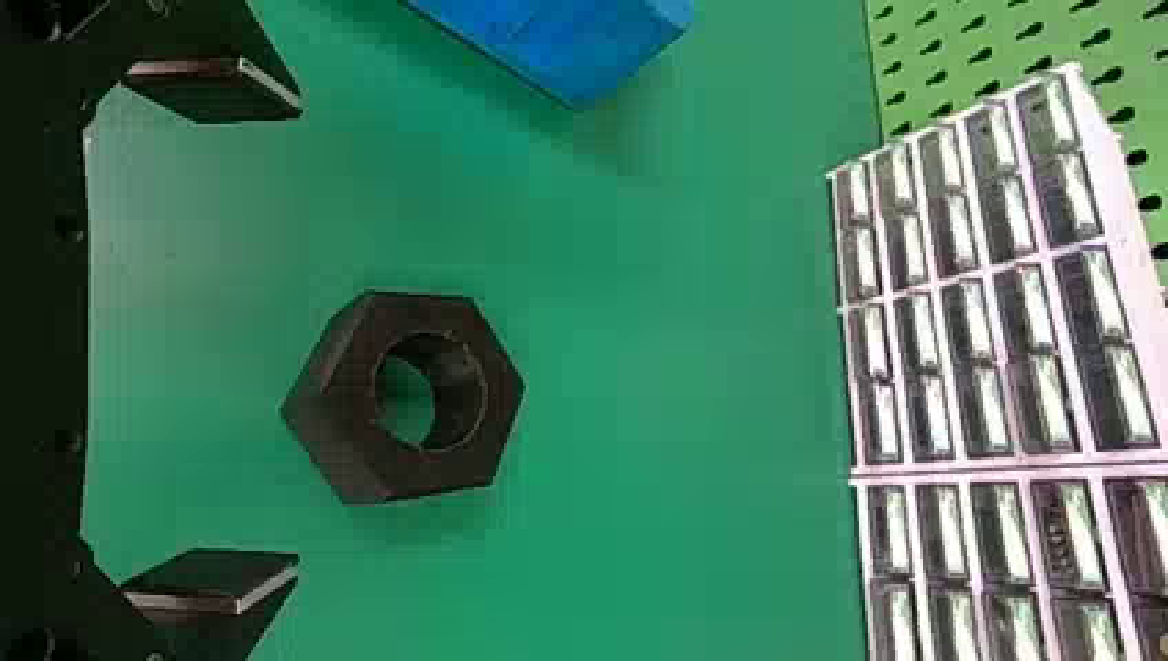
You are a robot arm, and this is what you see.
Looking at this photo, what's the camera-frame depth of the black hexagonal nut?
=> Approximately 0.222 m
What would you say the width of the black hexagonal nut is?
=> Approximately 0.097 m
